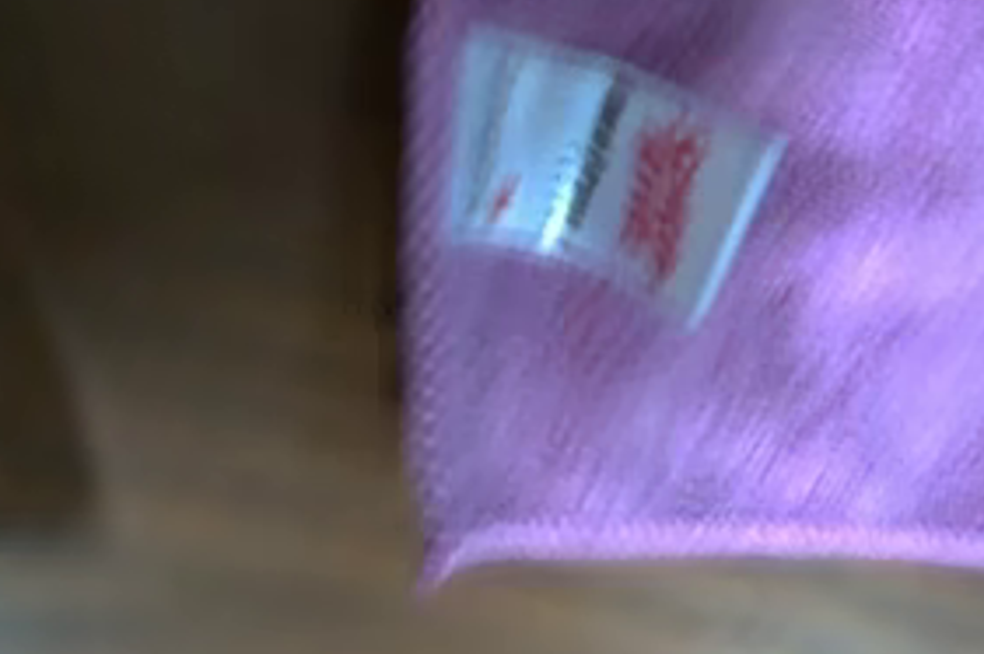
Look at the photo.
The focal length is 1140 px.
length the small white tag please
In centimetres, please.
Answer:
3.4
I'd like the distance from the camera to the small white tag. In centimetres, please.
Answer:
12.0
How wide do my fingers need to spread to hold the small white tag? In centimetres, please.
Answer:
2.1
